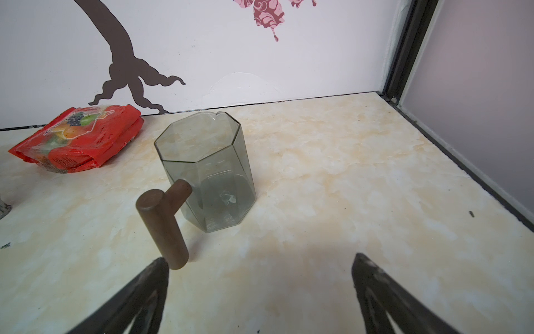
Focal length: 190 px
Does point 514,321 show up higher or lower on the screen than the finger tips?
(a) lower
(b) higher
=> a
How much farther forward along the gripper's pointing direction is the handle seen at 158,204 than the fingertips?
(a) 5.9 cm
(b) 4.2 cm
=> b
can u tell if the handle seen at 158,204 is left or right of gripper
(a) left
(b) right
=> a
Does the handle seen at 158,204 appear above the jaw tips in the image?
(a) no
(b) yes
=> b
